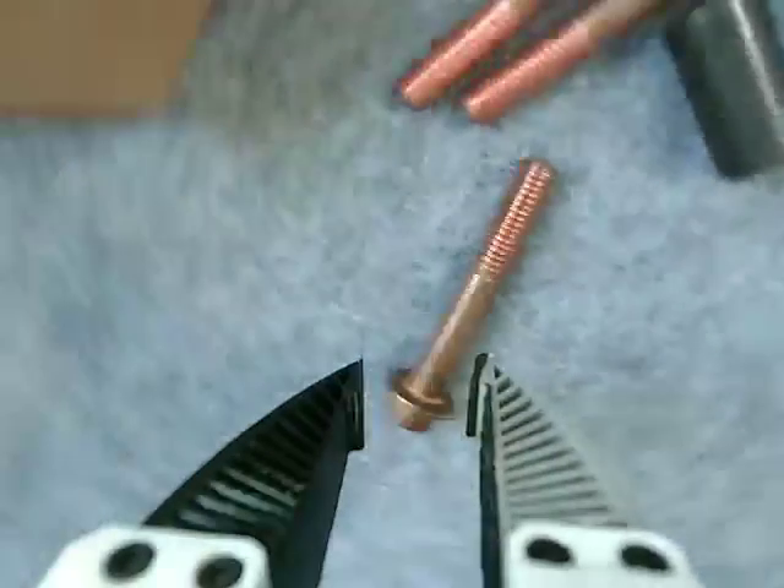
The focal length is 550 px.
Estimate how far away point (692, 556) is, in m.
0.16
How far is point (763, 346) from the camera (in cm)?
13.4
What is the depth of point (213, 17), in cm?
13.0
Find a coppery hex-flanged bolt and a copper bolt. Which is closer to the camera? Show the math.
Coppery hex-flanged bolt: pixel (423, 398), depth ~ 14.5 cm
Copper bolt: pixel (472, 42), depth ~ 11.6 cm
Depths: 11.6 < 14.5
Closer to the camera: copper bolt
